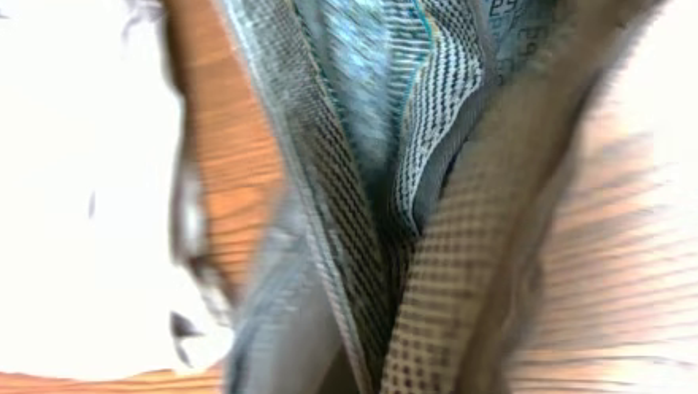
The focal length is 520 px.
estimated depth of pixel (x=184, y=215) = 35.2 centimetres.
pixel (x=694, y=121) z-depth = 23.6 centimetres.
sensor-to-pixel (x=102, y=269) distance = 34.6 centimetres.
pixel (x=124, y=232) camera distance = 33.4 centimetres.
camera depth of pixel (x=141, y=27) = 31.9 centimetres.
pixel (x=124, y=232) to pixel (x=29, y=91) dist = 11.8 centimetres.
closer: pixel (x=29, y=91) or pixel (x=602, y=289) = Pixel (x=602, y=289).
